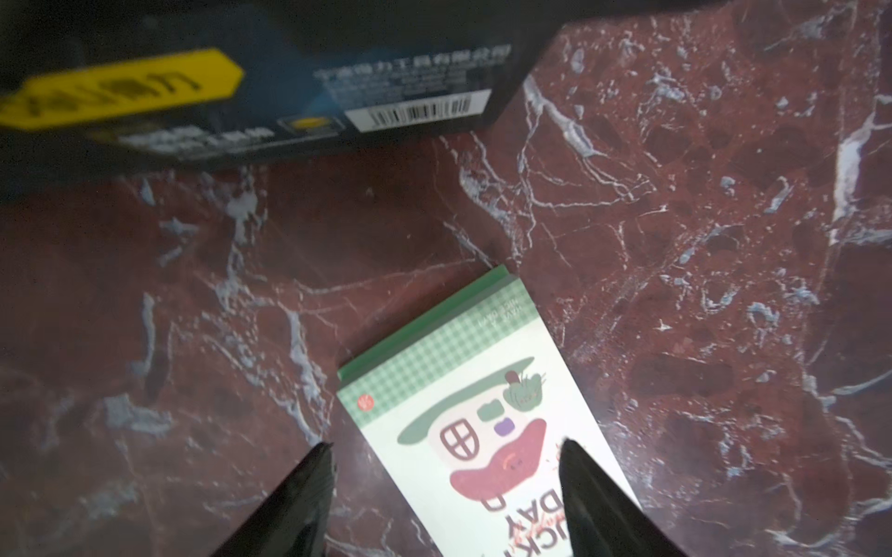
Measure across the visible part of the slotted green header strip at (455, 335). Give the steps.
Actual size ≈ 9.0 cm
Opposite edges: (343, 403), (527, 292)
Apparent size = √((527 − 343)² + (403 − 292)²) = 215 px
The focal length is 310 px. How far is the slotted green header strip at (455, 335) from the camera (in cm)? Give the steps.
Depth = focal length × actual size ÷ apparent size = 310 × 9.0 ÷ 215 = 13.0 cm
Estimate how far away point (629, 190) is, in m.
0.141
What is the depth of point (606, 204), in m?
0.141
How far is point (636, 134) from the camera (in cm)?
13.7
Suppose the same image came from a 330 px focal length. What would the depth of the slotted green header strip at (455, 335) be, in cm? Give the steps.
Depth = focal length × actual size ÷ apparent size = 330 × 9.0 ÷ 215 = 13.8 cm
